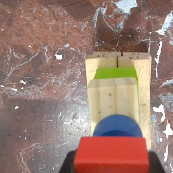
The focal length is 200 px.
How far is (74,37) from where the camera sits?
18.1cm

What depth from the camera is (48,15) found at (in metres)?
0.178

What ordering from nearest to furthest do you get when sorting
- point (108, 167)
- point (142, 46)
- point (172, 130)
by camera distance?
point (108, 167)
point (142, 46)
point (172, 130)

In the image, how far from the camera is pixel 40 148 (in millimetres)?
226

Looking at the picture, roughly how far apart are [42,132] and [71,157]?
130 millimetres

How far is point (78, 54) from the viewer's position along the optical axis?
186mm

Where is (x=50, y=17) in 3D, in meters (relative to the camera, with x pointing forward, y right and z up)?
(0.178, -0.032, 0.058)

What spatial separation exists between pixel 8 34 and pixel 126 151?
0.152 metres

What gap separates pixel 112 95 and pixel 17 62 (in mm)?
117

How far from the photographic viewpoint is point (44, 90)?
0.203 meters

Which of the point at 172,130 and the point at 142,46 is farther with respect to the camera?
the point at 172,130

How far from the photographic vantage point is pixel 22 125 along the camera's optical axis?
0.219 metres

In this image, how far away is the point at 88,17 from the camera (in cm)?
17.3

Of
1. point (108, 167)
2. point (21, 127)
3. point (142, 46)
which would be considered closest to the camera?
point (108, 167)

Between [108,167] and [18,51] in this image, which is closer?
[108,167]

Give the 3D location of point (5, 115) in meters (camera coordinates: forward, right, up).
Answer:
(0.218, -0.077, -0.024)

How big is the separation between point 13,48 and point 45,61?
3.1 centimetres

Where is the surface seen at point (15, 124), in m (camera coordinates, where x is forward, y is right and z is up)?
(0.220, -0.068, -0.033)

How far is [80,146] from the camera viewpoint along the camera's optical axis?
0.300ft

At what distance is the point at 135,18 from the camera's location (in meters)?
0.166

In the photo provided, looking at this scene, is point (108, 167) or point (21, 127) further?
point (21, 127)

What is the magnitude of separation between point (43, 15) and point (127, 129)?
0.123 metres

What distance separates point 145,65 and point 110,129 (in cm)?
6.5
